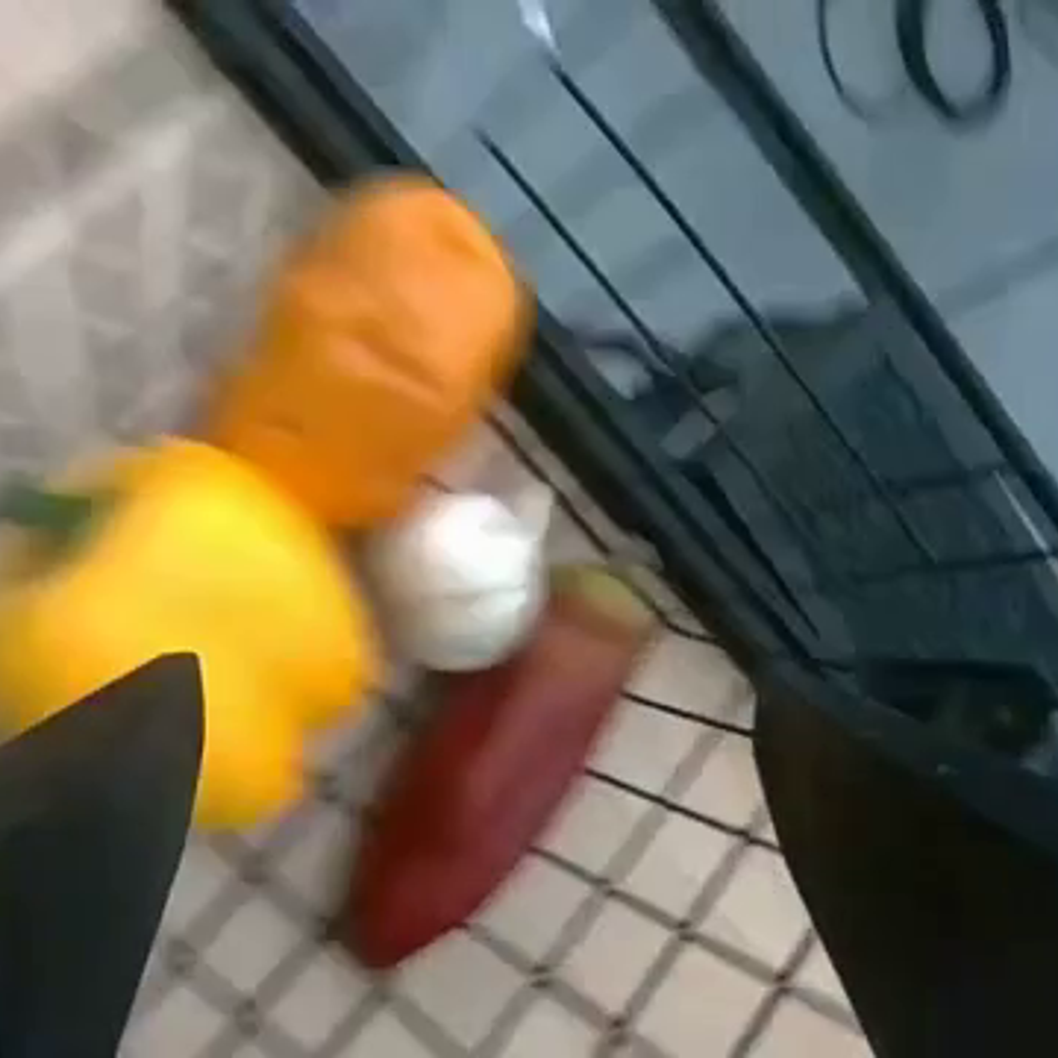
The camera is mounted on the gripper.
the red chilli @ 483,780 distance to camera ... 24.3 centimetres
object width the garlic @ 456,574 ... 4.3 centimetres
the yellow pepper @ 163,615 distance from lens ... 17.7 centimetres
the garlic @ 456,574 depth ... 22.6 centimetres
